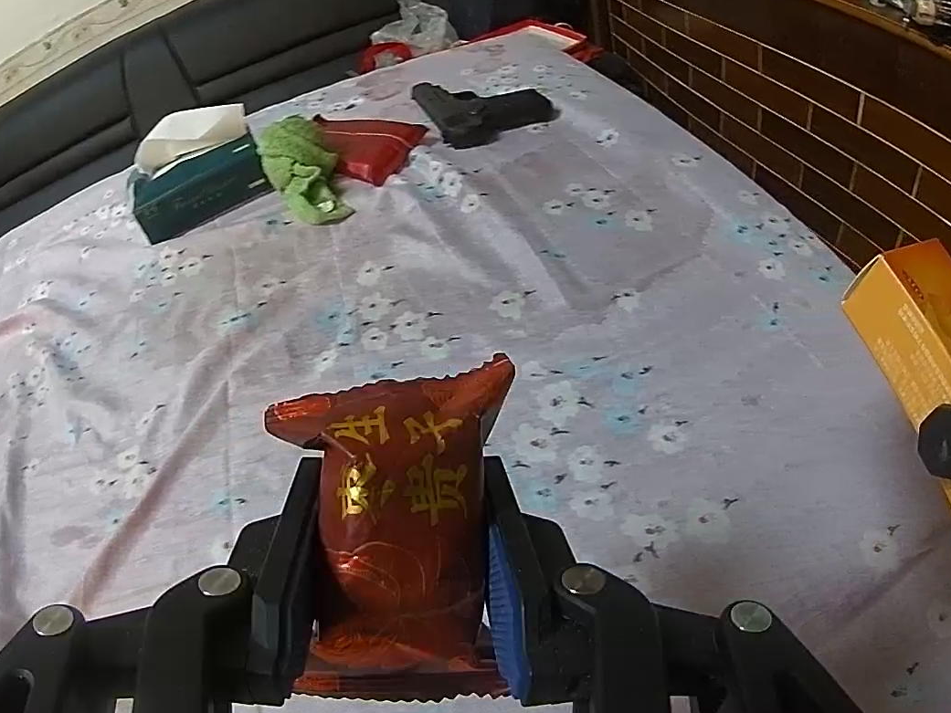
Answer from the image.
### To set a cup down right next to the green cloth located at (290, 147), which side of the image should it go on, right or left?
left

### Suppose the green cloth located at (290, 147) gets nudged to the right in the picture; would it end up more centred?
yes

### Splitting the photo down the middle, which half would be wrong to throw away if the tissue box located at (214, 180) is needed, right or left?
left

